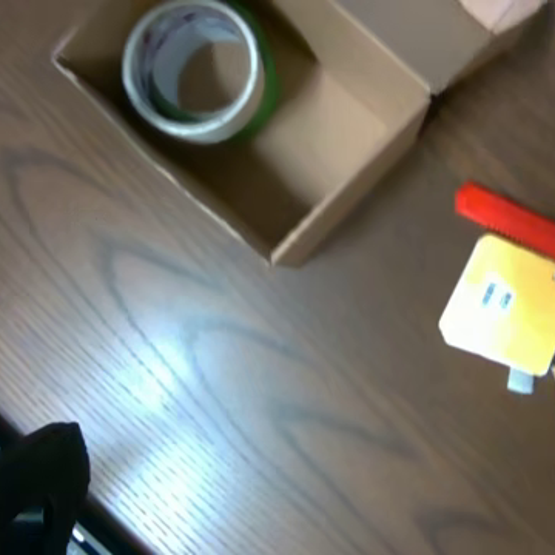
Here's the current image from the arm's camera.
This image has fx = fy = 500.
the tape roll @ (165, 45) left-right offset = Left by 112 millimeters.
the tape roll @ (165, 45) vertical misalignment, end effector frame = Up by 73 millimeters.
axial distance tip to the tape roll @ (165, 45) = 314 millimeters.
